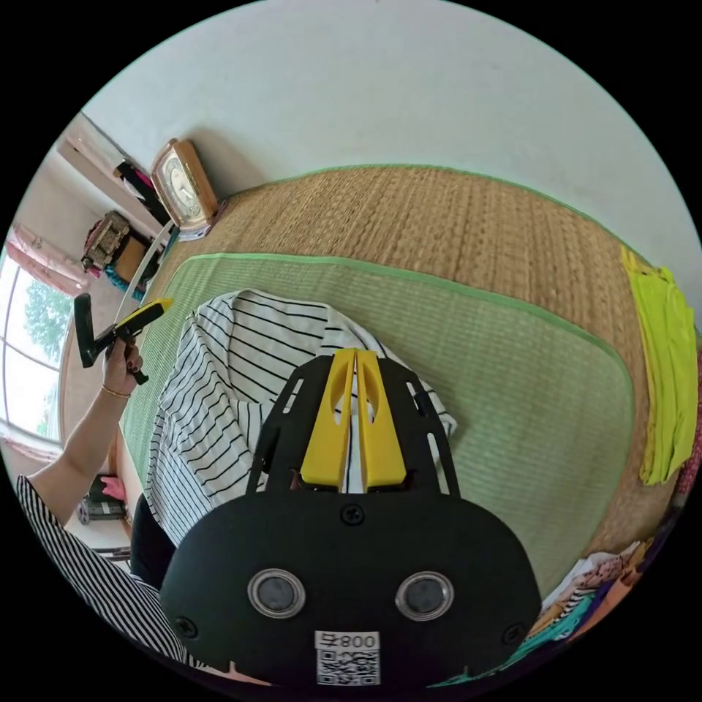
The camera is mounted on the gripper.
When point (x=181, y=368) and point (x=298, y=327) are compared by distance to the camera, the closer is point (x=298, y=327).
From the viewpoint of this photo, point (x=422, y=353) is 22 centimetres away.
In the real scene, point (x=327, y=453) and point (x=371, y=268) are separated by 26 centimetres, point to point.
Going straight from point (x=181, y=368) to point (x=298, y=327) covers 33 centimetres.
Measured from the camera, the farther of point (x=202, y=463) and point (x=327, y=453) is point (x=202, y=463).
